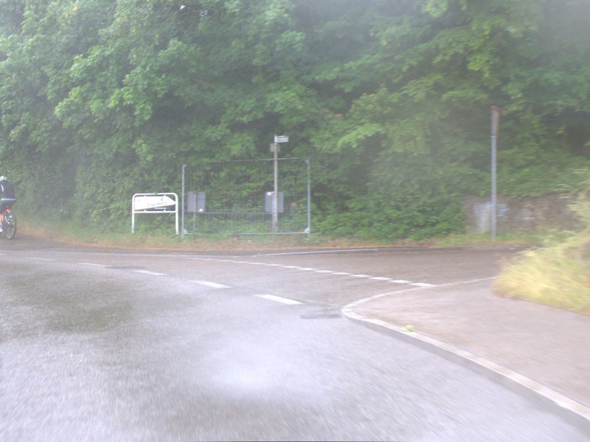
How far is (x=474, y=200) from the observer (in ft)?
95.7

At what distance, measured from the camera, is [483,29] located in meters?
28.1

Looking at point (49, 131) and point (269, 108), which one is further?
point (49, 131)

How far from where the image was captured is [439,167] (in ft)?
95.8

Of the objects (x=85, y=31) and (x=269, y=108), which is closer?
(x=269, y=108)

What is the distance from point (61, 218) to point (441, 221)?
12347 millimetres

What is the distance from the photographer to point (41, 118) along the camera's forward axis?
35.1 m

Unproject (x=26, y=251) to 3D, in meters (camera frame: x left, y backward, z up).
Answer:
(6.33, -29.77, -0.71)

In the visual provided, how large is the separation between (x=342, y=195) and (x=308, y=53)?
355cm

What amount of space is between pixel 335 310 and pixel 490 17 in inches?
527

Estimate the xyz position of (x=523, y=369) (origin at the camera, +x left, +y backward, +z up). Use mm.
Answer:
(-1842, -10207, -1195)

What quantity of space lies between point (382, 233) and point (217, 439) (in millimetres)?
21824

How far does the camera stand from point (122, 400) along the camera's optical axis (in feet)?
30.2

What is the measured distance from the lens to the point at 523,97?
99.7 feet

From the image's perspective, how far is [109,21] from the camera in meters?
35.0

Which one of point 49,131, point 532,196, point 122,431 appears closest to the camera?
point 122,431

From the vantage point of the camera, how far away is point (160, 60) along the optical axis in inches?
1172

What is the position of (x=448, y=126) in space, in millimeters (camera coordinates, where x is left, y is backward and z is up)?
(-3632, -29961, 2226)

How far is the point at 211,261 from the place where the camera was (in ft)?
83.7

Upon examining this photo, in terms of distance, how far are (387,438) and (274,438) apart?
70 cm

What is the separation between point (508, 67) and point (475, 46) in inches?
48.1

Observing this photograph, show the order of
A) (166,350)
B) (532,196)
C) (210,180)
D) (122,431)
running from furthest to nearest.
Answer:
(210,180), (532,196), (166,350), (122,431)

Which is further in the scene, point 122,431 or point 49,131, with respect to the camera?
point 49,131
